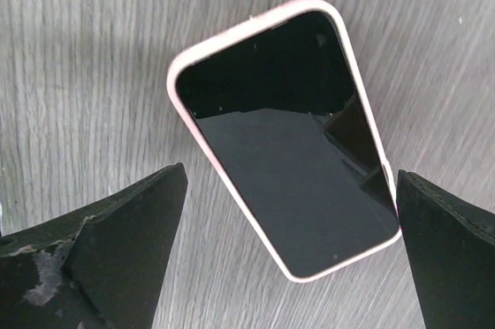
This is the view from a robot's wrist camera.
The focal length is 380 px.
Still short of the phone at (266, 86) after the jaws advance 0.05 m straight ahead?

No

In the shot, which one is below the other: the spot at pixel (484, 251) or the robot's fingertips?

The spot at pixel (484, 251)

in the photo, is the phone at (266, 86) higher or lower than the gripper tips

Higher

